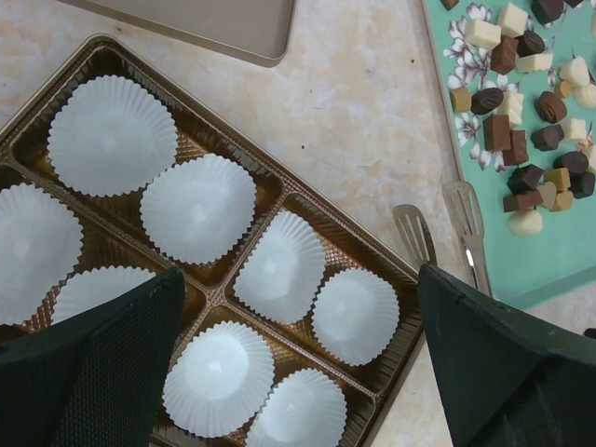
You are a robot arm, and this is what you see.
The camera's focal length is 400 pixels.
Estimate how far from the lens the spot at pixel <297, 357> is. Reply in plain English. Maybe 31.8 centimetres.
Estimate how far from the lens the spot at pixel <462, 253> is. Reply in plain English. Maybe 40.6 centimetres.
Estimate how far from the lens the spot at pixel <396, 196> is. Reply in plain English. Maybe 38.3 centimetres.
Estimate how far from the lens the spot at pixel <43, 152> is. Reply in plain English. Maybe 25.9 centimetres.
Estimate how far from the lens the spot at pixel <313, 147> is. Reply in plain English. Maybe 35.7 centimetres.
